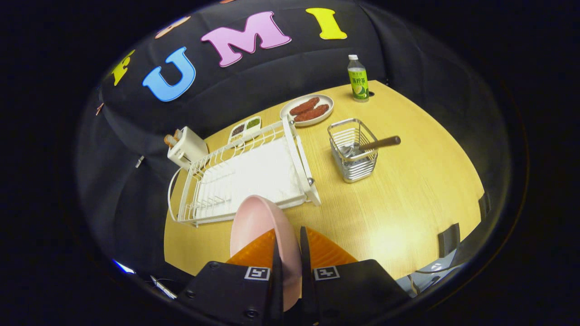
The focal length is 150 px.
130 cm: is the spot at [308, 82] farther than that from the camera? Reply YES or NO. -> NO.
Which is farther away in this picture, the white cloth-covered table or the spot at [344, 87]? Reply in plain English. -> I can't answer that: there isn't a white cloth-covered table in the photo.
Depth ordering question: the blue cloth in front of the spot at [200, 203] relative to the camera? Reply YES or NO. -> This image doesn't seem to have a blue cloth in it.
Locate a green-labelled bottle and estimate the distance from the camera (centimeters). -> [357, 79], 36.0 cm
Measured from the camera, is the wooden table at [408, 194] farther than the spot at [234, 105]? Reply YES or NO. -> NO.
Determine whether the spot at [328, 232] or the spot at [272, 141] is closer to the camera. Reply in plain English. -> The spot at [328, 232] is nearer the lens.
